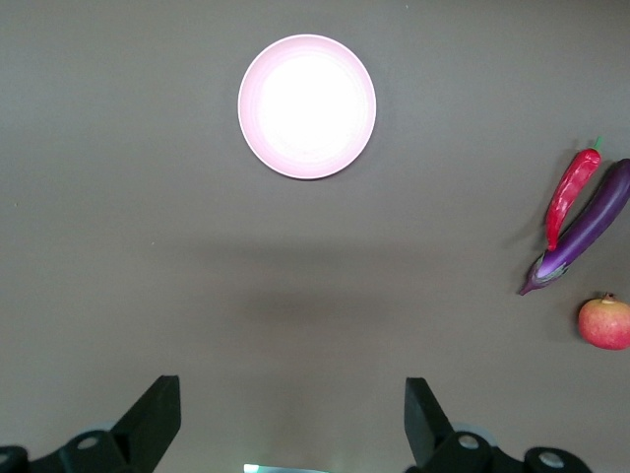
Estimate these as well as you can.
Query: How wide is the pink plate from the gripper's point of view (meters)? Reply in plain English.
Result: The pink plate is approximately 0.197 metres in width.
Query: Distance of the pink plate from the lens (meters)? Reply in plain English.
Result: Measured from the camera, the pink plate is 0.552 metres away.
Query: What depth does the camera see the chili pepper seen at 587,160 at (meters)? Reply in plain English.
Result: Judging by eye, the chili pepper seen at 587,160 is 0.553 metres from the camera.
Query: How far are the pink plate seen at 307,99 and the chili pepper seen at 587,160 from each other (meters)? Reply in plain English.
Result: The actual distance between the pink plate seen at 307,99 and the chili pepper seen at 587,160 is close to 0.418 metres.
